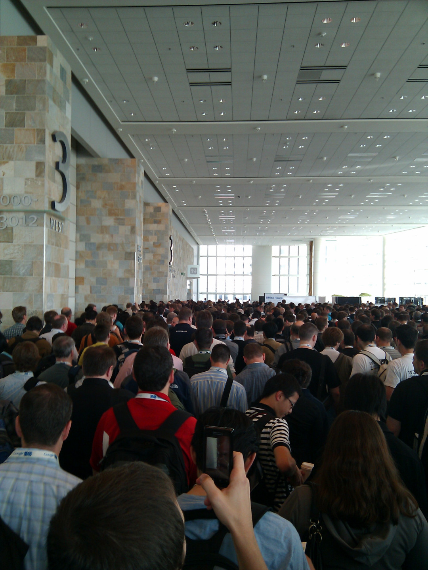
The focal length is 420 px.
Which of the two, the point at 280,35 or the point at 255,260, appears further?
the point at 255,260

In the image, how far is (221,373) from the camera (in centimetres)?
391

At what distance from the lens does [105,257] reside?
16656 millimetres

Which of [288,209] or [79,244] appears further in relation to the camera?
[288,209]

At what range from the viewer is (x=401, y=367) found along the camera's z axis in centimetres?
433

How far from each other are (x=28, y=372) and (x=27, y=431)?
80.6 inches

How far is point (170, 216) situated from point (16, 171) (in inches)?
724

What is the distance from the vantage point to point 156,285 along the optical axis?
1037 inches

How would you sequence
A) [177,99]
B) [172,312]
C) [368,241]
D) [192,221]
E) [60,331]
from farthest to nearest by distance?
1. [368,241]
2. [192,221]
3. [177,99]
4. [172,312]
5. [60,331]

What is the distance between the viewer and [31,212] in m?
9.66

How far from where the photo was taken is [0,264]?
31.6 feet

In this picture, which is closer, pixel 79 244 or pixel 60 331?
pixel 60 331

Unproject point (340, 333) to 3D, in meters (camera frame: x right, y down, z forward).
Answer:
(1.69, 0.64, 5.56)

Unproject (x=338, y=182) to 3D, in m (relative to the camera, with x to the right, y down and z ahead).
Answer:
(7.23, -5.99, 24.27)

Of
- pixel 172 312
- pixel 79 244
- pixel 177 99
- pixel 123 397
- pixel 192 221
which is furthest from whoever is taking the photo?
pixel 192 221

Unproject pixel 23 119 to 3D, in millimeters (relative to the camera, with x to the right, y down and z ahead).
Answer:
(-4415, -3828, 9641)

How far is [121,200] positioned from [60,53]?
6.57 meters

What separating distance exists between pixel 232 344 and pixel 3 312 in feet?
20.3

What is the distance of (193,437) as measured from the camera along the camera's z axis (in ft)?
5.86

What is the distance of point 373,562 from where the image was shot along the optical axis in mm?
1545

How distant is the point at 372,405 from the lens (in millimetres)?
2713

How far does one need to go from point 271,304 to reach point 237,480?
15024 mm

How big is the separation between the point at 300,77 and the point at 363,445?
42.3 ft
